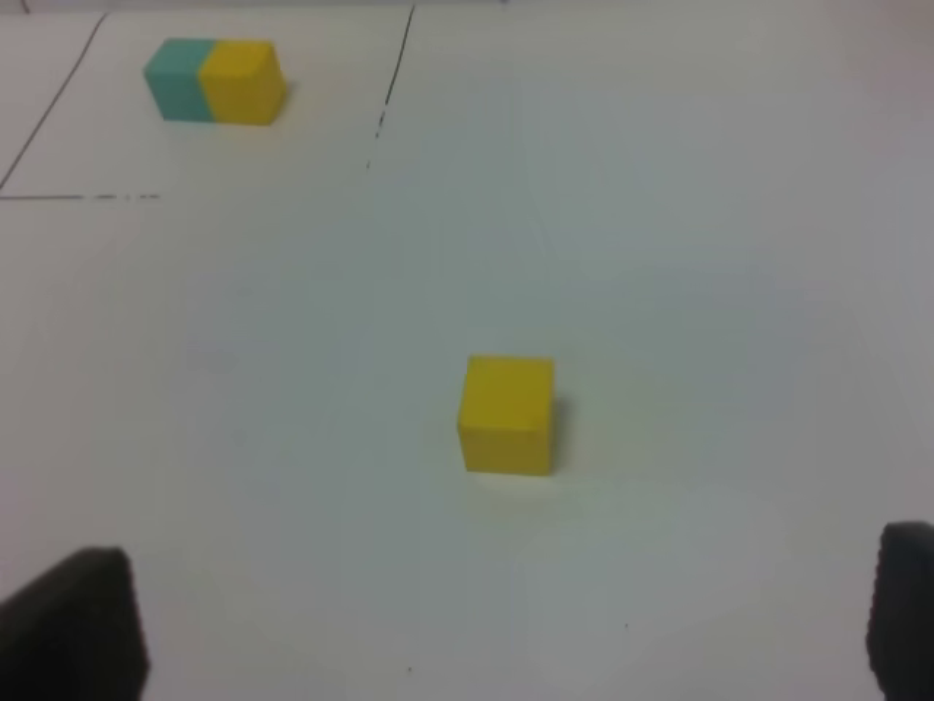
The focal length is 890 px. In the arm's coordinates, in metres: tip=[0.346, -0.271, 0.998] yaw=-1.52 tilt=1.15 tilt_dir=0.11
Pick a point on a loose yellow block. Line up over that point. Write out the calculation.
Loose yellow block: pixel (507, 416)
Spot straight below the gripper: below the image
Error right in the image ≈ -0.003 m
Error up in the image ≈ 0.180 m
Image right, in the arm's axes = (cos(yaw), sin(yaw)) = (cos(-1.52), sin(-1.52)) = (0.051, -0.999)
Image up, in the arm's axes = (-sin(yaw), cos(yaw)) = (0.999, 0.051)
Move = error right × image right + error up × image up = -0.003 × (0.051, -0.999) + 0.180 × (0.999, 0.051) = (0.180, 0.012) m
Goal = tip + move = (0.346, -0.271) + (0.180, 0.012) = (0.526, -0.259) m
Distance to move = √(0.180² + 0.012²) = 0.180 m
Lined up before moving (within 0.02 m)? 0.180 ≥ 0.02, so no
